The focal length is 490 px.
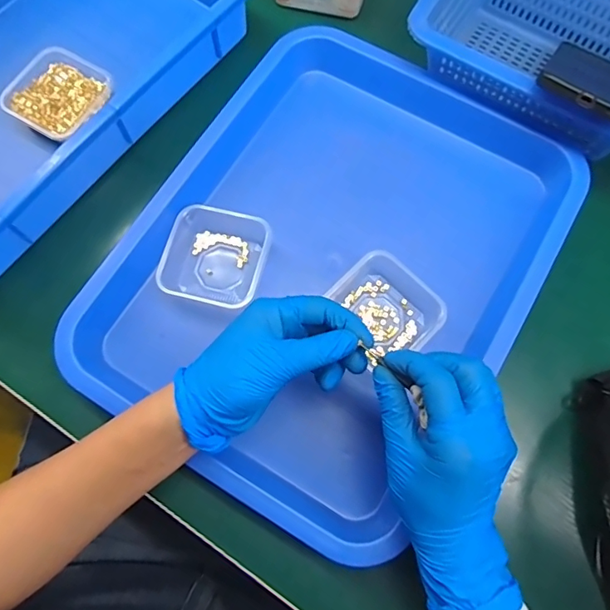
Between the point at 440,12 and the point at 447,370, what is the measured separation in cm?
33.4

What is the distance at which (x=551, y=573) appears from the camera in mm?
377

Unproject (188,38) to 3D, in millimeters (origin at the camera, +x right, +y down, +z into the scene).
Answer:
(-100, -228, 423)

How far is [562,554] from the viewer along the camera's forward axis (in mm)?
374

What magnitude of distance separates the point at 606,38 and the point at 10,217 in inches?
21.59

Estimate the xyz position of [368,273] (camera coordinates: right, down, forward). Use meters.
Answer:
(0.053, -0.026, 0.412)

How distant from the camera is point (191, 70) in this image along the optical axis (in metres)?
0.46

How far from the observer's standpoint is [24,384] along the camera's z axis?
395mm

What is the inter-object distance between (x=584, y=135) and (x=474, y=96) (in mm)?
104

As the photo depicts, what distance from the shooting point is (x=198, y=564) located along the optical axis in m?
0.49

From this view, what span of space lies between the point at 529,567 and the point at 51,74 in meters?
0.60

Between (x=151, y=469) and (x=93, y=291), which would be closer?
(x=151, y=469)

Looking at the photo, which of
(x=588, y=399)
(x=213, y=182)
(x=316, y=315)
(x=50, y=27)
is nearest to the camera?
(x=316, y=315)

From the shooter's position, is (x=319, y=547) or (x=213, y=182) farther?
(x=213, y=182)

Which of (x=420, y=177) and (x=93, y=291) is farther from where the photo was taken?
(x=420, y=177)

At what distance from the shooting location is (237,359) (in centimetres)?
29.6

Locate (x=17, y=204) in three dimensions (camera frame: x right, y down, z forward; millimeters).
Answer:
(-218, -76, 373)

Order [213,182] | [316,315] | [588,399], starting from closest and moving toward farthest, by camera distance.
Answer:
[316,315] → [588,399] → [213,182]

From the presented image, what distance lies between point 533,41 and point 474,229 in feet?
0.67

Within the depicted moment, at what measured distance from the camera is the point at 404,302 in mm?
407

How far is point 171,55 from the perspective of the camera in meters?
0.42

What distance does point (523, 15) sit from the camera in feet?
1.60

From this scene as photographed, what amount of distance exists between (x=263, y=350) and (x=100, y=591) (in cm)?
27.6
